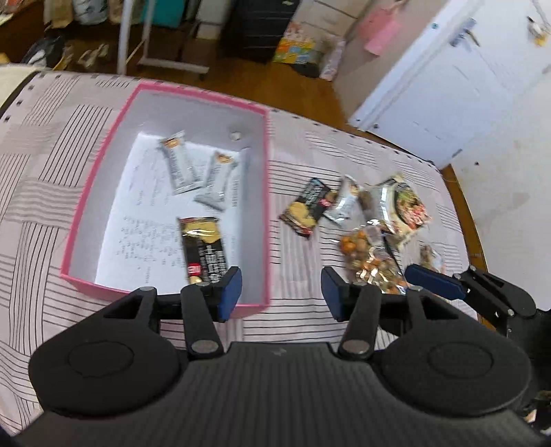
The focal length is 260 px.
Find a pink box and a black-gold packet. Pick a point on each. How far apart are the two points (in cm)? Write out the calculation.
Pink box: pixel (265, 206), depth ~ 29.6 cm
Black-gold packet: pixel (203, 248), depth ~ 33.3 cm
Offset across the image ~ 10.1 cm
Depth offset = 33.3 - 29.6 = 3.7 cm
Straight-line distance = sqrt(offset across the image**2 + depth offset**2) = sqrt(10.1**2 + 3.7**2) = 10.8 cm
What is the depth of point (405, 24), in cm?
99.9
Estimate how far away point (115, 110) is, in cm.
38.7
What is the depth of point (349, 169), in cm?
54.4
